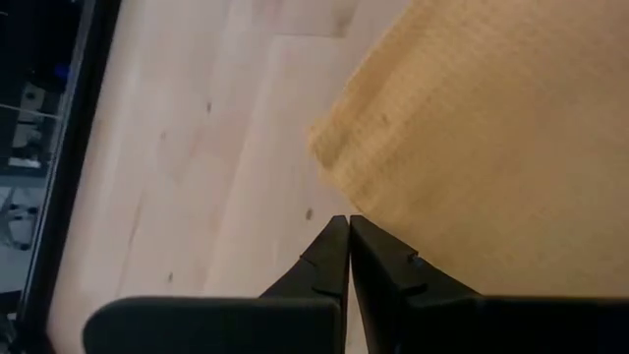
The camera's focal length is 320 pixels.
**Question:** The spot at pixel x=324, y=248 is how far from the camera?
[1] 0.079 metres
[2] 0.038 metres
**Answer:** [1]

**Question:** What distance is the spot at pixel x=409, y=163 from the camera at?
[1] 0.110 metres
[2] 0.057 metres
**Answer:** [1]

**Question:** Is the spot at pixel x=550, y=199 more in the foreground than the spot at pixel x=361, y=87?
[1] No
[2] Yes
**Answer:** [2]

